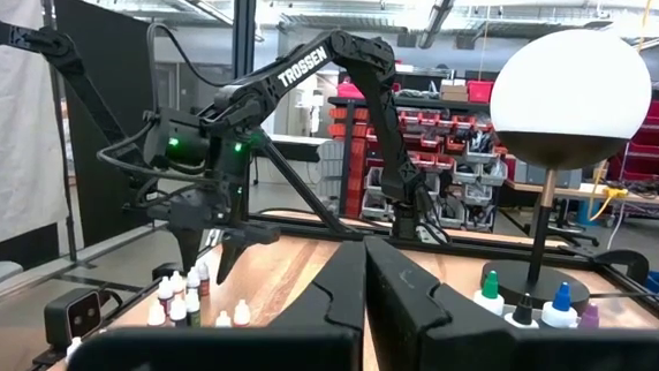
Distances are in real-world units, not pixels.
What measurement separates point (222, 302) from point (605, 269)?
0.678 meters

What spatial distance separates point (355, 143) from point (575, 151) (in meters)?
2.171

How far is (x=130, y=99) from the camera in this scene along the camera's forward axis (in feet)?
9.192

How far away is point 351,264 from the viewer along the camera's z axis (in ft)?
0.280

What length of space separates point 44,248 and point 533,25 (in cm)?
521.5

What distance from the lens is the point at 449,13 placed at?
455.8 centimetres

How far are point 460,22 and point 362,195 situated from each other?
3.159m

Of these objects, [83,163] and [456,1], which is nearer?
[83,163]

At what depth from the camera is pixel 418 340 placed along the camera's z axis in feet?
0.200

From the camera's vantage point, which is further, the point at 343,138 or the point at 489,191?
the point at 343,138

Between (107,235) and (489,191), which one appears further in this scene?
(107,235)

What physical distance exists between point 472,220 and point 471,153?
16.62 inches

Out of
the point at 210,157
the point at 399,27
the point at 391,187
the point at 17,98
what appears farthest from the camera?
the point at 399,27

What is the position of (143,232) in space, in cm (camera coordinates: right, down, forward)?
(-154.4, 38.7, 307.2)

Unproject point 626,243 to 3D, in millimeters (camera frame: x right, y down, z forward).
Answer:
(2683, 527, 3364)

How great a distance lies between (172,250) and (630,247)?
3.847 metres

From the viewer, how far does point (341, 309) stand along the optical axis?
2.53 inches

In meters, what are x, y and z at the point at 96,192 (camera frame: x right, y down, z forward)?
(-1.656, 0.053, 2.619)

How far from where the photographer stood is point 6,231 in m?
2.022

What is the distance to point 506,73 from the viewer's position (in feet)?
1.817

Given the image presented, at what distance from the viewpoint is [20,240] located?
6.921 feet

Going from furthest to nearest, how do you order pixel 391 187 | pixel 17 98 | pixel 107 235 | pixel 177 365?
1. pixel 107 235
2. pixel 17 98
3. pixel 391 187
4. pixel 177 365

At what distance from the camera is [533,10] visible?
433.1 centimetres
